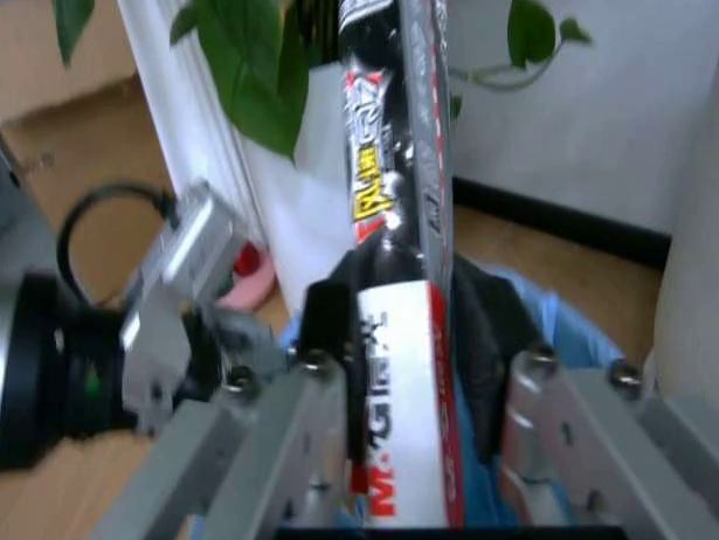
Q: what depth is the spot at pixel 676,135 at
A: 66.2 cm
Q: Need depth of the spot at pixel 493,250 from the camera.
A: 90.1 cm
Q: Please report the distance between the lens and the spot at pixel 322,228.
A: 64.0 cm
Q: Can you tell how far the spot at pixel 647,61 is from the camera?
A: 65.2 cm
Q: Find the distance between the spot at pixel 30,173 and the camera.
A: 83.2 cm
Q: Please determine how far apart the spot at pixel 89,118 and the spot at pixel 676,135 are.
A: 121.2 cm
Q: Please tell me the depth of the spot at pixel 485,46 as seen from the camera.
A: 84.6 cm
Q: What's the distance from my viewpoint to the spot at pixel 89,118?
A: 87.3 cm
